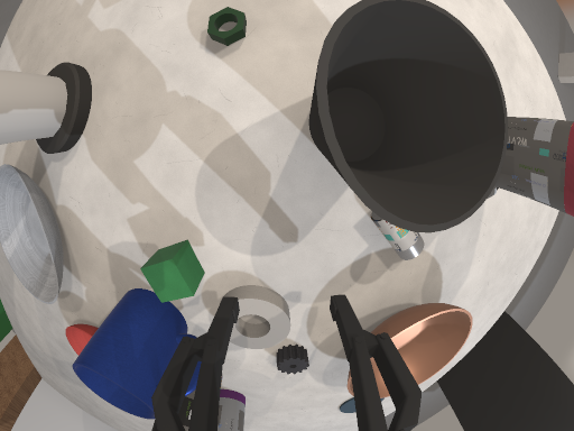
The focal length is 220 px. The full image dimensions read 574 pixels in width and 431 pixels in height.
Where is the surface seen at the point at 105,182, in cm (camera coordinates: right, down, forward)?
(-16.2, -3.0, 15.2)

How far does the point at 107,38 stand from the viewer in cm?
10.8

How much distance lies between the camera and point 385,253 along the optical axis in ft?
0.61

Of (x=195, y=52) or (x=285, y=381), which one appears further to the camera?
(x=285, y=381)

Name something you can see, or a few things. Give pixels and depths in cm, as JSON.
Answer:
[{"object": "gear", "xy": [293, 359], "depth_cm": 20.1}, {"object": "block", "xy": [174, 272], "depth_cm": 14.4}, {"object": "battery", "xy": [400, 238], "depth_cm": 15.5}, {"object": "nut", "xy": [223, 19], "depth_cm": 11.5}, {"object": "mug", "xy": [133, 351], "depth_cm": 12.2}, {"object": "bowl", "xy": [424, 339], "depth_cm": 22.5}]

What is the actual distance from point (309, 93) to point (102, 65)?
0.619 ft

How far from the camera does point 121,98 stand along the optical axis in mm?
131

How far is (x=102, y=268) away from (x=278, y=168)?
0.705 ft

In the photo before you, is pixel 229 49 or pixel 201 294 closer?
pixel 229 49

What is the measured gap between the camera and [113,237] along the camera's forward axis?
169 millimetres

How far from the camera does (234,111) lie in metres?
0.14

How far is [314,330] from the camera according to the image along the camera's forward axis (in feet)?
0.70

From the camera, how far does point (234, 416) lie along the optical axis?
0.21 metres

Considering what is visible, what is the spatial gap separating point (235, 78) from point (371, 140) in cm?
11.0

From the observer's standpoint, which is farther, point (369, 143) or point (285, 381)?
point (285, 381)

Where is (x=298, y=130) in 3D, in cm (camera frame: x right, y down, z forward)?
(0.8, -6.0, 15.1)

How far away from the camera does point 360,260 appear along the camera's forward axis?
0.616 feet

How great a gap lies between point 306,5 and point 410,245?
0.682ft
